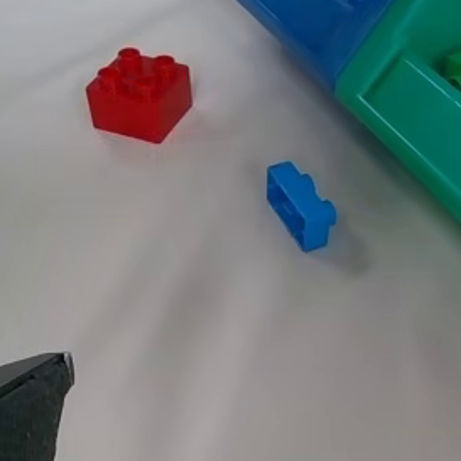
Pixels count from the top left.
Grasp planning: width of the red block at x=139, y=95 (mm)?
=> About 40 mm.
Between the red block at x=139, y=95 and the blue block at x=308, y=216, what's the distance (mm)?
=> About 90 mm.
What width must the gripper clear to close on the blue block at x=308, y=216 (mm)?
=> About 15 mm.
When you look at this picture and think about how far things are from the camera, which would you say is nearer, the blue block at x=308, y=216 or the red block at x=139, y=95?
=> The blue block.
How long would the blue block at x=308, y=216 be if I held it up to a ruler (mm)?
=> About 32 mm.
